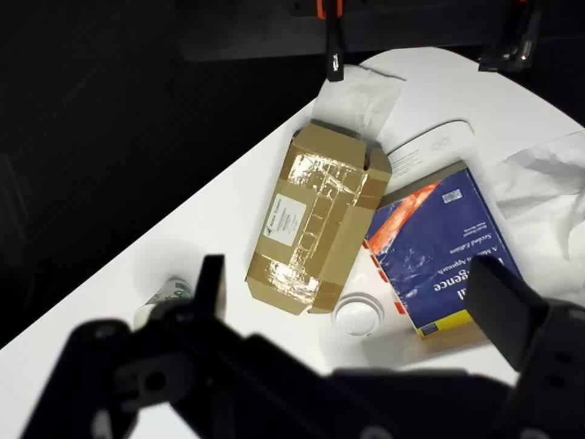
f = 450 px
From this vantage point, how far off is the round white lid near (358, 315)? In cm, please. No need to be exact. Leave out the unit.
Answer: 80
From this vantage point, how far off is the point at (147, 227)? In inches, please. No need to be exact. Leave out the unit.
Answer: 66
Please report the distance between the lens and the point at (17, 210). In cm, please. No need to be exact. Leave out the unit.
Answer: 172
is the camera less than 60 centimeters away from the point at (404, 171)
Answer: nope
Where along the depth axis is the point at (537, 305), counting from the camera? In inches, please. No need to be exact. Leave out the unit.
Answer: 5
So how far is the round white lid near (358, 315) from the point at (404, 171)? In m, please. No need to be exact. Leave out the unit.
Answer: 0.27
